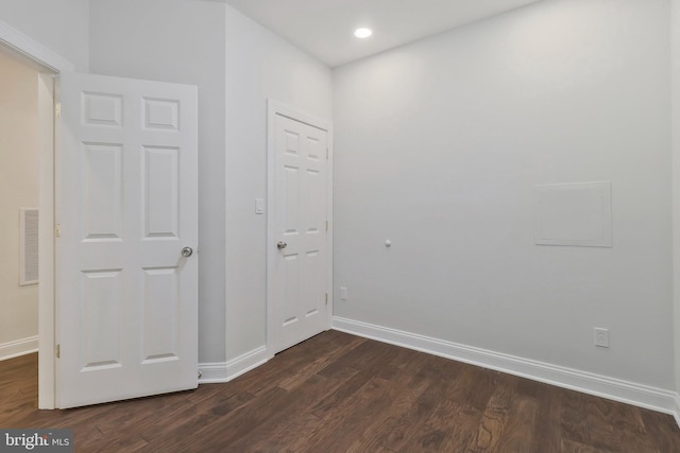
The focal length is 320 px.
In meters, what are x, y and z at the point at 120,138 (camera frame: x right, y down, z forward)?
(-1.35, -0.54, 1.96)

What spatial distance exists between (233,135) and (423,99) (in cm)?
164

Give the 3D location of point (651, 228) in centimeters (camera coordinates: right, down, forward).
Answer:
(193, 1, 196)

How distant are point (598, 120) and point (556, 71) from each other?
448mm

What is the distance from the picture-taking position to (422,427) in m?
1.80

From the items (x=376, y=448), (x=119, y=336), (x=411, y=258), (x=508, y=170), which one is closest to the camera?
(x=376, y=448)

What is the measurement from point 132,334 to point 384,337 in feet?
6.75

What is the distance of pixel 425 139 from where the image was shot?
278 cm

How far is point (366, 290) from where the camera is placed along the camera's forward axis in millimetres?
3160

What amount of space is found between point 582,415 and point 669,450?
36 cm

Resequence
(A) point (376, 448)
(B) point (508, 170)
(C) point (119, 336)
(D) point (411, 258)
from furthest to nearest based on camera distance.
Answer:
(D) point (411, 258) > (B) point (508, 170) > (C) point (119, 336) > (A) point (376, 448)

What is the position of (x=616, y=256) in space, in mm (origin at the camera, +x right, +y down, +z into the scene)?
(1798, 193, 2062)

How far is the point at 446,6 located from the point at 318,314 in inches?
112

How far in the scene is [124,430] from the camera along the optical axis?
1733 mm

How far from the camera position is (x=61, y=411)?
1.89m

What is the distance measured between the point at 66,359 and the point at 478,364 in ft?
9.27

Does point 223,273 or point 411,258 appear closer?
point 223,273

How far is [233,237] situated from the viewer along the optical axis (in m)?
2.36

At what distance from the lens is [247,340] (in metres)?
2.47

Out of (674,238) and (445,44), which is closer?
(674,238)

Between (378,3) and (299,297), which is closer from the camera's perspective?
(378,3)

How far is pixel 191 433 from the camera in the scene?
1717mm

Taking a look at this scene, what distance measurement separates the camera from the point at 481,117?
251 centimetres
